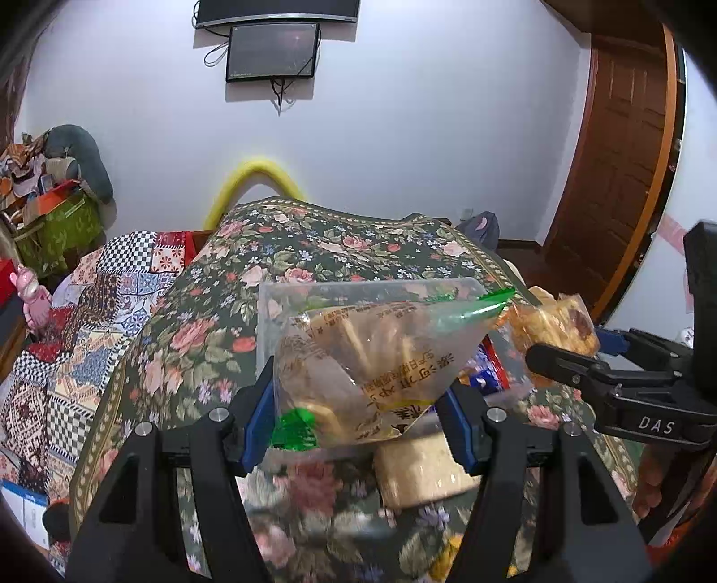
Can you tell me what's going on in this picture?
Black and blue gripper jaws are around a clear plastic food packet with green ends, above a table with a dark floral cloth, a clear plastic bin and other packaged items, while another gripper at the right is by a second packet.

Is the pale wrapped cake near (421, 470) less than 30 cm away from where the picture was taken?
yes

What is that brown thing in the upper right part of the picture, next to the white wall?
It's a brown paneled door.

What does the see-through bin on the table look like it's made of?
It looks like it's made of clear plastic.

